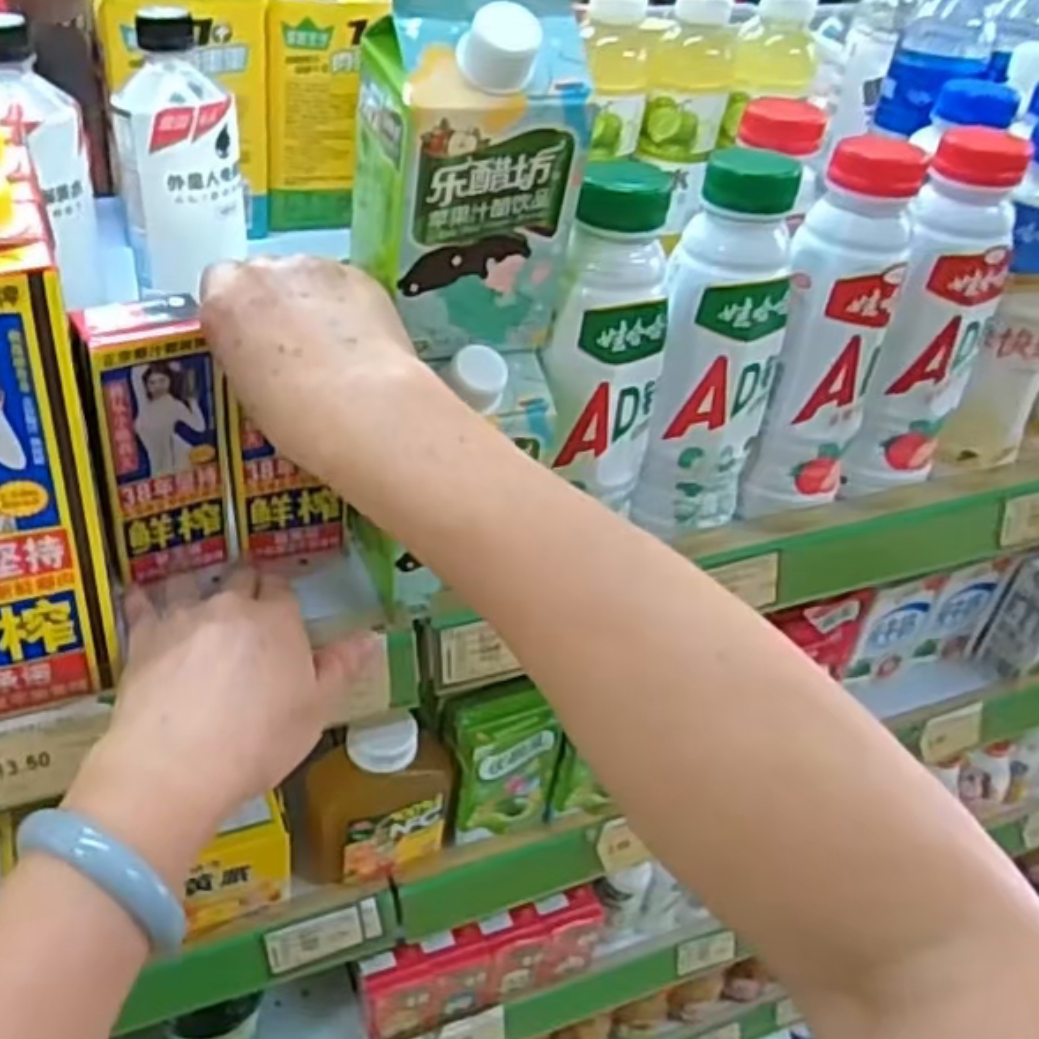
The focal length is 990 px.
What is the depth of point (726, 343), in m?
0.446
